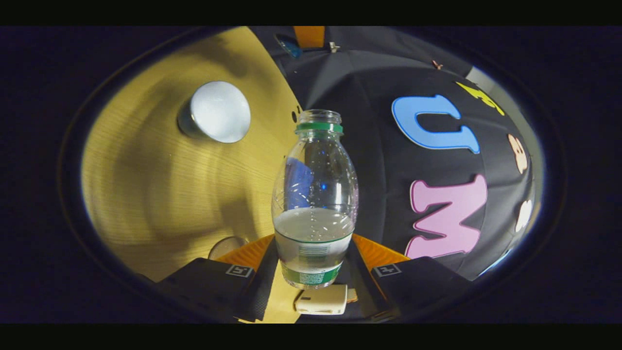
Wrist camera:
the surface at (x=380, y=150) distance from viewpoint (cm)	58.9
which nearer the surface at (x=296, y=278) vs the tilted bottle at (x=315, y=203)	tilted bottle at (x=315, y=203)
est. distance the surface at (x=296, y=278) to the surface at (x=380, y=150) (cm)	62.3
